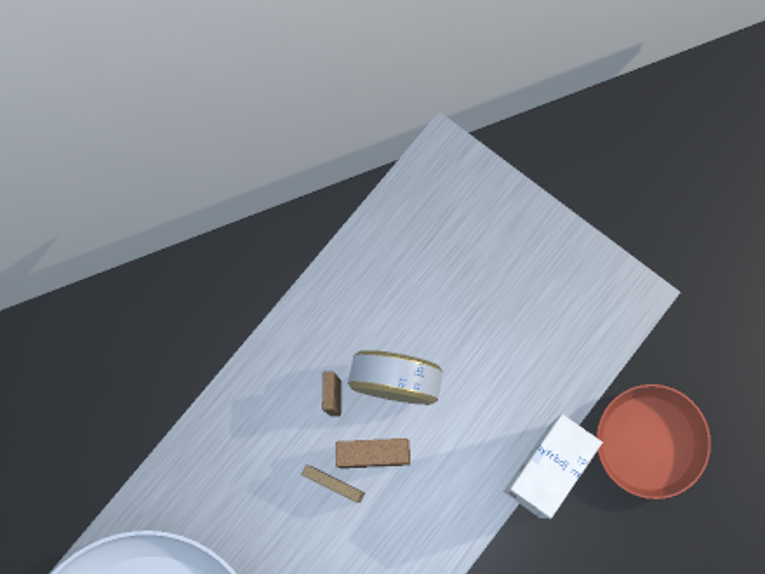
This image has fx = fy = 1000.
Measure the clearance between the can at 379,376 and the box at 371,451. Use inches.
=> 1.4 in
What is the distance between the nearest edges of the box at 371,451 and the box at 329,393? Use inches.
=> 1.1 in
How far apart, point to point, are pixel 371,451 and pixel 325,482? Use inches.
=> 2.0 in
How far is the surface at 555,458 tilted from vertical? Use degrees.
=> 90 degrees
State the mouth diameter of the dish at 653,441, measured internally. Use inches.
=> 4.0 in
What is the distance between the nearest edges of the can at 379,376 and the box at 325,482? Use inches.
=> 3.1 in
